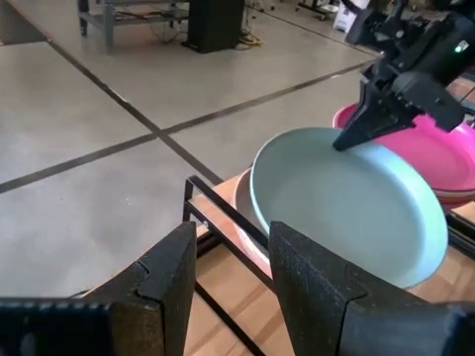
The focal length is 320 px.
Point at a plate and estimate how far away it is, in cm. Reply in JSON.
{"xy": [351, 196], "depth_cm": 34.3}
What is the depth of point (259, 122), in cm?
262.0
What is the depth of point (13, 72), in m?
2.670
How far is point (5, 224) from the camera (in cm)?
149.5
